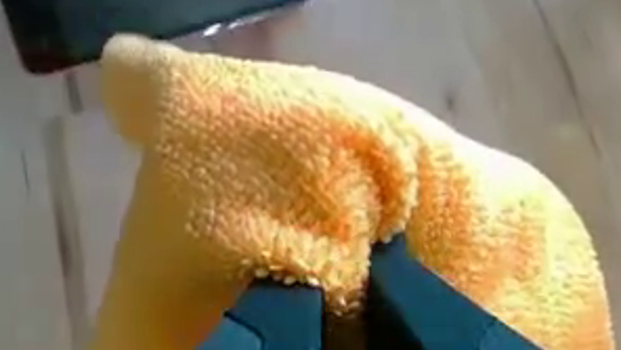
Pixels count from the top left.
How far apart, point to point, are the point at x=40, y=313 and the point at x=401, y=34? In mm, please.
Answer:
217 mm
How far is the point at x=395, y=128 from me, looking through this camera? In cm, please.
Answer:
10.5 cm
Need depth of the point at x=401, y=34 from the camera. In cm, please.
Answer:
34.7 cm
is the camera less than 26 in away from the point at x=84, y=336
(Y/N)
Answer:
Y
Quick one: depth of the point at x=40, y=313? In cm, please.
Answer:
29.1 cm
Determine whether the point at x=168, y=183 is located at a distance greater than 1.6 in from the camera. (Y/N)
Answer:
Y
